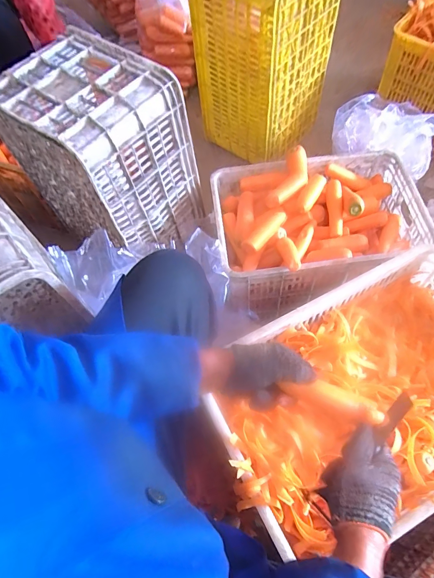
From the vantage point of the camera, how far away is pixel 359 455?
0.344 m

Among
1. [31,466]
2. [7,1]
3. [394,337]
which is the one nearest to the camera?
[31,466]

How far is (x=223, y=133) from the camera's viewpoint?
142.0 centimetres

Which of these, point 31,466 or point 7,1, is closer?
point 31,466

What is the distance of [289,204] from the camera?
0.904 m

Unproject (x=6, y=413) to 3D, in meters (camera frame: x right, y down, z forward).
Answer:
(-0.144, 0.091, 0.231)

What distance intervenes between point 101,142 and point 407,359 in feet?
2.532

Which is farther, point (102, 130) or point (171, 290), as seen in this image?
point (102, 130)

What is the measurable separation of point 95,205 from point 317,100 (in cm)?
102.8

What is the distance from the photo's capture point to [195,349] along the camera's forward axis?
41.9cm

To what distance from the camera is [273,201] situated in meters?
0.897

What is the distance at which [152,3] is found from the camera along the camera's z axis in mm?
1507

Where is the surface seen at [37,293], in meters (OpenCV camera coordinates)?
(-0.440, 0.033, 0.887)

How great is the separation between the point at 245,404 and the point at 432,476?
350 millimetres

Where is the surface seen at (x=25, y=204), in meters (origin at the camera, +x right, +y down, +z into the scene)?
(-0.628, -0.249, 1.257)

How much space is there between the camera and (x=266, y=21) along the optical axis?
1.045 m

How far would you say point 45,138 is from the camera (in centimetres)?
72.8

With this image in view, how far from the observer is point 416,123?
3.205 feet

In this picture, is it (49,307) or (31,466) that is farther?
(49,307)

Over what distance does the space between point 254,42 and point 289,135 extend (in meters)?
0.335

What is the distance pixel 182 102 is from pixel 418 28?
1037 millimetres

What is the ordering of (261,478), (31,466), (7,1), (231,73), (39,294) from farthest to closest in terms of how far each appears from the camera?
1. (7,1)
2. (231,73)
3. (39,294)
4. (261,478)
5. (31,466)

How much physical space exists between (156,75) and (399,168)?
0.656m
